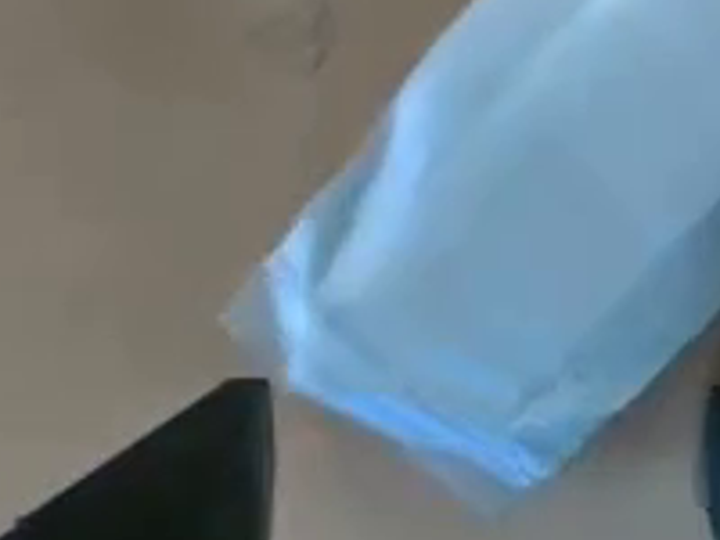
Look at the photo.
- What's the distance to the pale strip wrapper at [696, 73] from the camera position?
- 9.7 cm
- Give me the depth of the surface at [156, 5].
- 10.6 cm
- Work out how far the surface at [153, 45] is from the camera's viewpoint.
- 10.7 cm
